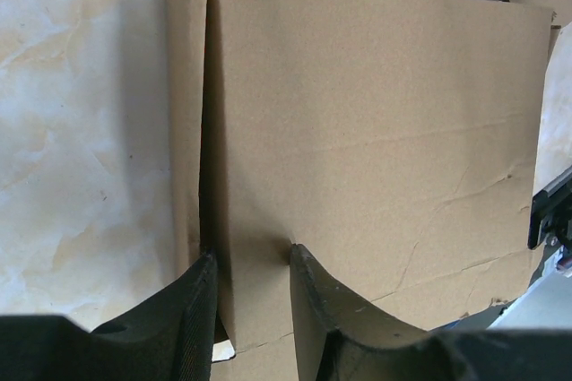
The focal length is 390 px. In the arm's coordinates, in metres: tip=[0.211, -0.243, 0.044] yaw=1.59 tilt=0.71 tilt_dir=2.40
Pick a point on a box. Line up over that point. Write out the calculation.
Box: pixel (356, 93)
Spot straight below the gripper: (255, 253)
Offset right in the image ≈ 0.043 m
Offset up in the image ≈ 0.057 m
Image right, in the arm's axes = (cos(yaw), sin(yaw)) = (cos(1.59), sin(1.59)) = (-0.019, 1.000)
Image up, in the arm's axes = (-sin(yaw), cos(yaw)) = (-1.000, -0.019)
Move = offset right × image right + offset up × image up = 0.043 × (-0.019, 1.000) + 0.057 × (-1.000, -0.019) = (-0.058, 0.042) m
Goal = tip + move = (0.211, -0.243) + (-0.058, 0.042) = (0.153, -0.201) m
Distance to move = √((-0.058)² + 0.042²) = 0.072 m
Lined up before the move (within 0.02 m)? 0.072 ≥ 0.02, so no
